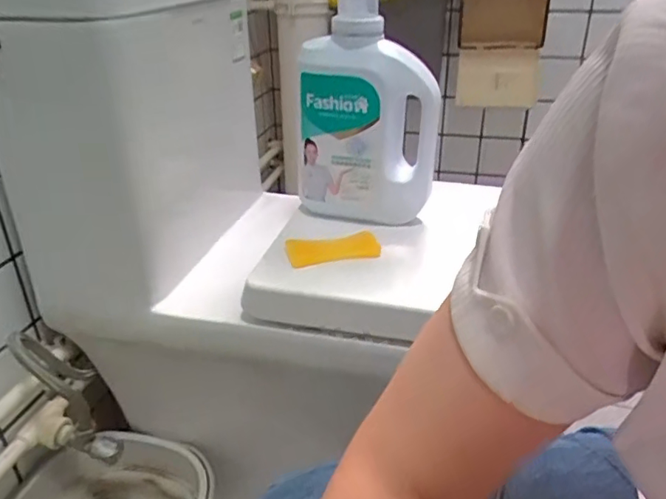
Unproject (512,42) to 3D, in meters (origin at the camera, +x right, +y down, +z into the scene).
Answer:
(0.393, -0.454, 1.233)

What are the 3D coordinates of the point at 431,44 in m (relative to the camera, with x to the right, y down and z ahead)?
(0.220, -0.458, 1.257)

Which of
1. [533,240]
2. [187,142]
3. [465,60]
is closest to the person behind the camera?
[533,240]

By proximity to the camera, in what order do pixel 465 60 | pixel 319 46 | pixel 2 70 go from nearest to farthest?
pixel 2 70 < pixel 319 46 < pixel 465 60

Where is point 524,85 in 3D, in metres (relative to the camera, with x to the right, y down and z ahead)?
(0.431, -0.368, 1.264)

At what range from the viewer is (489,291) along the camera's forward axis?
0.800ft

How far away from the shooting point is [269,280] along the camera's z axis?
1.968ft

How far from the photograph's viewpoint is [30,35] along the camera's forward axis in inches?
20.18

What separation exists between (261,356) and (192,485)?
0.276 meters

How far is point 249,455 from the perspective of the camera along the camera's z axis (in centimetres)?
76.9

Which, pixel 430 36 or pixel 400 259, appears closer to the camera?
pixel 400 259

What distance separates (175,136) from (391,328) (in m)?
0.538

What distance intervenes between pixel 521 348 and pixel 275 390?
0.507m

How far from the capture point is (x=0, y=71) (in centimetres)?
53.9

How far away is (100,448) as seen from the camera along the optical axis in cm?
68.3

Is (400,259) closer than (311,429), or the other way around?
(400,259)

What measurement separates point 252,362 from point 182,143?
1.510 feet

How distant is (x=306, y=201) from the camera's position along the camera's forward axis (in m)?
0.728

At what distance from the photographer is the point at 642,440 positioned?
0.241 m

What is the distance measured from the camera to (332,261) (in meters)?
0.636

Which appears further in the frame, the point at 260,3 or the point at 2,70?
the point at 260,3

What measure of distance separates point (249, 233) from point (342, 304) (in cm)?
29.9

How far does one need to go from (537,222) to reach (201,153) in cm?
89.1
